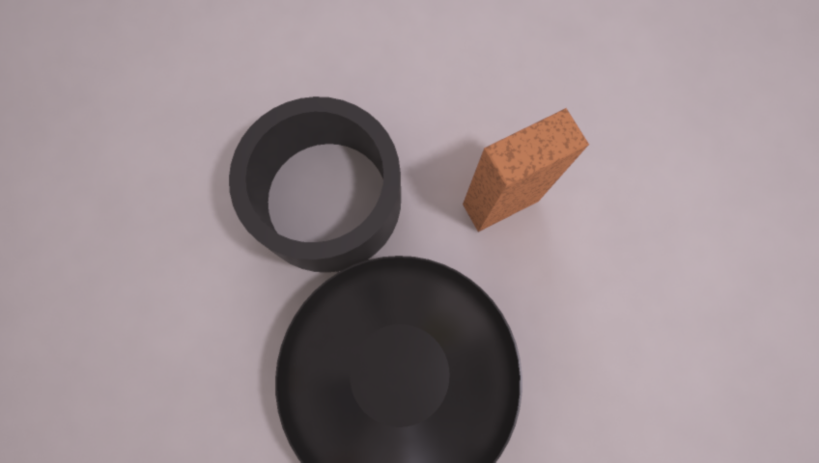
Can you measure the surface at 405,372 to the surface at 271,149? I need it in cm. 15.5
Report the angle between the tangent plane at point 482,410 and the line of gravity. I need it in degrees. 53
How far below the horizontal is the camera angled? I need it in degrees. 77
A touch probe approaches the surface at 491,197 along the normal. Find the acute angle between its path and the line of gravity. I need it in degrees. 90
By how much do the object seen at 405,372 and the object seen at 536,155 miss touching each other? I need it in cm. 3.4
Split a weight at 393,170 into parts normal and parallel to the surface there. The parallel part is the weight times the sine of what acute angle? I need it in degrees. 0
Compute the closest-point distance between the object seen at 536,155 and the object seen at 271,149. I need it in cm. 3.9
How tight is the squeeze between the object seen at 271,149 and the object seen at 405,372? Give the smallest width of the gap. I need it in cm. 0.5
